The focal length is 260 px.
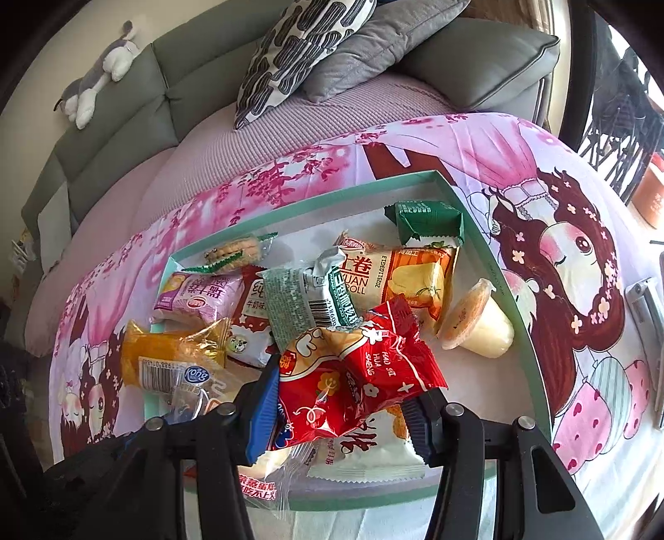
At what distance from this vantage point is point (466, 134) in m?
0.247

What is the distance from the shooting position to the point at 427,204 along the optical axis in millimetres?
159

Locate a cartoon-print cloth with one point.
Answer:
(581,270)

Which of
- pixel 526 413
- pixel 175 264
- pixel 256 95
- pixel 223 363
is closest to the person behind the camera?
pixel 526 413

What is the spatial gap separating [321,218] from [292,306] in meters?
0.114

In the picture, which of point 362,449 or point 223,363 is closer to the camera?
point 362,449

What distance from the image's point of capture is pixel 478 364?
0.140 metres

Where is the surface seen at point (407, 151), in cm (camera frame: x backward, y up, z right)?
(-25.2, 16.2, 8.1)

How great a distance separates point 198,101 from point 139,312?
2.559 ft

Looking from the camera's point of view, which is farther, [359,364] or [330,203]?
[330,203]

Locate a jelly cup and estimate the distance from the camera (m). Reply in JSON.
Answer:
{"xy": [477, 324], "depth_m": 0.121}

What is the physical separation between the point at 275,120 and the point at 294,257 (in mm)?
319

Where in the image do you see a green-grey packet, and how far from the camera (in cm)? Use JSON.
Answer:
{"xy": [306, 299], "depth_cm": 13.4}

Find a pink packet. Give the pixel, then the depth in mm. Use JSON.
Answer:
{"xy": [195, 295], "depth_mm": 182}

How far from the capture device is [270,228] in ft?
0.746

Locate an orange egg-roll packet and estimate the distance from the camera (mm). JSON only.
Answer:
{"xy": [410, 274], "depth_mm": 146}

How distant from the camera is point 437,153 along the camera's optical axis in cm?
24.1

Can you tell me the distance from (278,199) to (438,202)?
0.570 feet

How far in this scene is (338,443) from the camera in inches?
4.84

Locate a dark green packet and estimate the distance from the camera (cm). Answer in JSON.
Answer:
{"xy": [428, 219], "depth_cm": 15.4}

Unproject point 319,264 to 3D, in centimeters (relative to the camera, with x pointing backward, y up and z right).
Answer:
(-13.5, 1.5, -0.9)

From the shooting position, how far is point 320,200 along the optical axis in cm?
21.0

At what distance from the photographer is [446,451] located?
63mm
